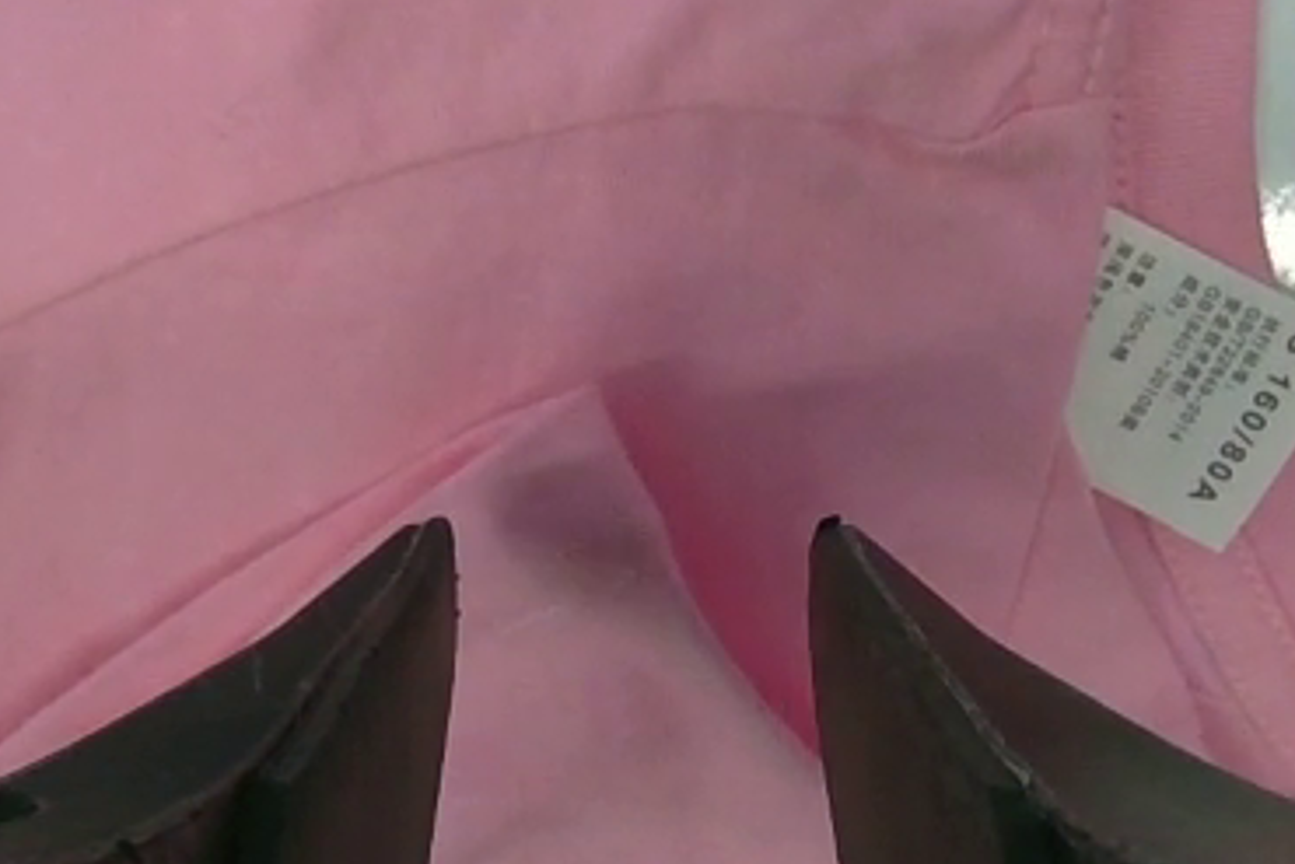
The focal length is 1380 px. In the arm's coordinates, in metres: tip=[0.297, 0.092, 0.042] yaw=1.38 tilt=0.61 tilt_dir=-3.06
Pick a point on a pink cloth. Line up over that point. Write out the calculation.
Pink cloth: at (218, 64)
Where the gripper would land: (658, 494)
Error right in the image ≈ -0.055 m
Error up in the image ≈ 0.051 m
Image right, in the arm's axes = (cos(yaw), sin(yaw)) = (cos(1.38), sin(1.38)) = (0.190, 0.982)
Image up, in the arm's axes = (-sin(yaw), cos(yaw)) = (-0.982, 0.190)
Move = error right × image right + error up × image up = -0.055 × (0.190, 0.982) + 0.051 × (-0.982, 0.190) = (-0.061, -0.044) m
Target = tip + move = (0.297, 0.092) + (-0.061, -0.044) = (0.236, 0.048) m
Distance to move = √((-0.061)² + (-0.044)²) = 0.075 m
Lined up before the move (within 0.02 m)? 0.075 ≥ 0.02, so no
